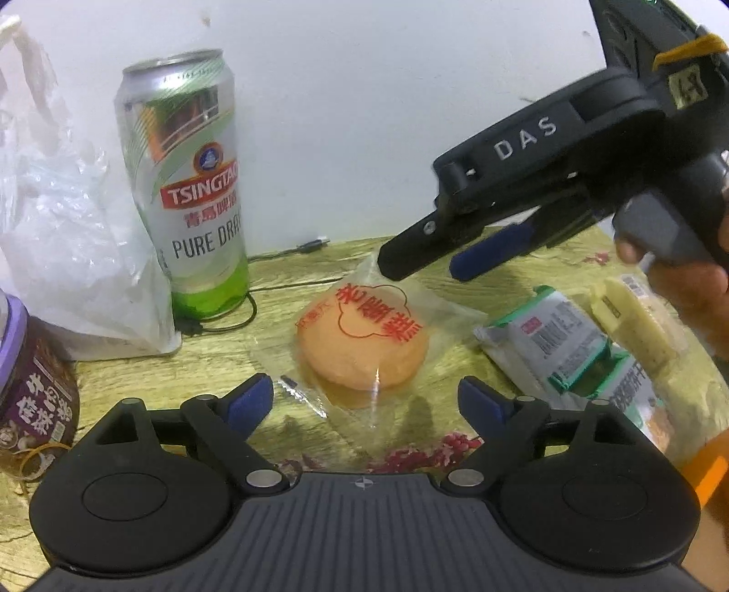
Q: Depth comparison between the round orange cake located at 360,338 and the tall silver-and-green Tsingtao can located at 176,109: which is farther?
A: the round orange cake
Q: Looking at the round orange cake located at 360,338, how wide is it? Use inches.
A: roughly 2.4 inches
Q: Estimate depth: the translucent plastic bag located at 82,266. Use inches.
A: roughly 4.4 inches
